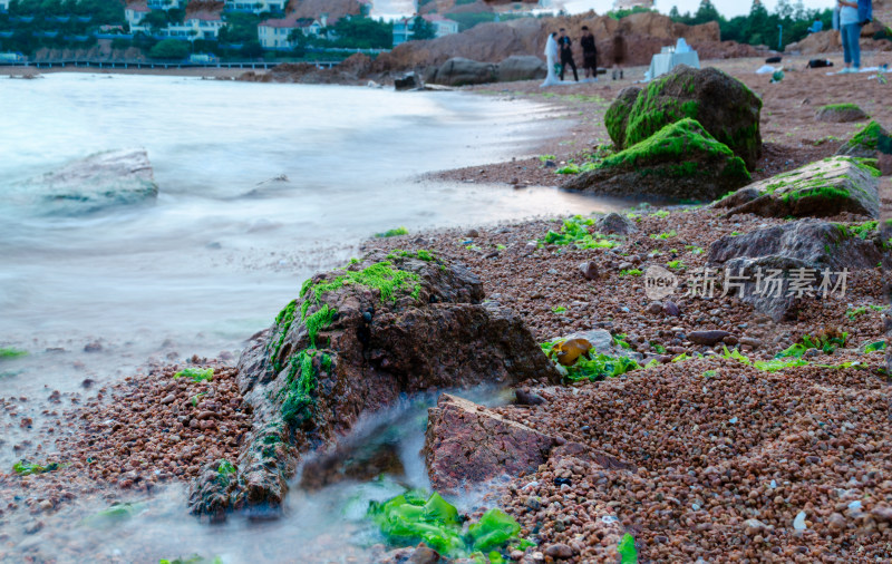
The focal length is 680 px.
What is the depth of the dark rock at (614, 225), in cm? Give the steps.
Edge pixels: (596, 225), (636, 227)
Physical span ≈ 25.7 cm
Span in the image = √((636 − 596)² + (227 − 225)²) = 40 px
Depth = focal length × physical span / span in the image = 680 × 25.7 / 40 = 436.9 cm
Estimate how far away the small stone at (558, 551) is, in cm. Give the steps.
Edge pixels: (544, 551), (573, 554)
Physical span ≈ 7.0 cm
Span in the image = √((573 − 544)² + (554 − 551)²) = 29 px
Depth = focal length × physical span / span in the image = 680 × 7.0 / 29 = 164.1 cm
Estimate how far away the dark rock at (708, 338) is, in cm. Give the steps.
Edge pixels: (686, 336), (729, 335)
Physical span ≈ 17.4 cm
Span in the image = √((729 − 686)² + (336 − 335)²) = 43 px
Depth = focal length × physical span / span in the image = 680 × 17.4 / 43 = 275.2 cm
